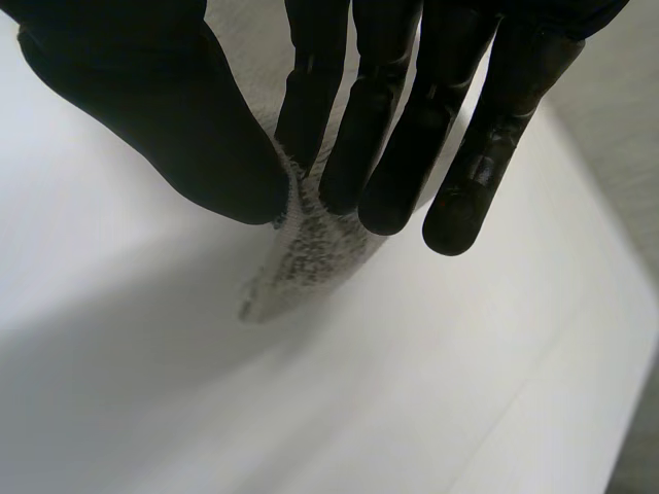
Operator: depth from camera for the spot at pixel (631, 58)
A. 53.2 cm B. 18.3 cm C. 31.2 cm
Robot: A.
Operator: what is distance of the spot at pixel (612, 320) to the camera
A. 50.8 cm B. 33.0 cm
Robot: A.
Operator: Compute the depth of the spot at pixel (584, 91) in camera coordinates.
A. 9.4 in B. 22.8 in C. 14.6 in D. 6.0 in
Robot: B.
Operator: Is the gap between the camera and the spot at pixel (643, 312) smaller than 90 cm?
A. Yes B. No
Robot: A.
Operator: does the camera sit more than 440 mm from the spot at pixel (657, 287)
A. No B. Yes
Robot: B.
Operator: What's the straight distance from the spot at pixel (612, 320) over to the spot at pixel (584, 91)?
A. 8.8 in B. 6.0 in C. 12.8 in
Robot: C.
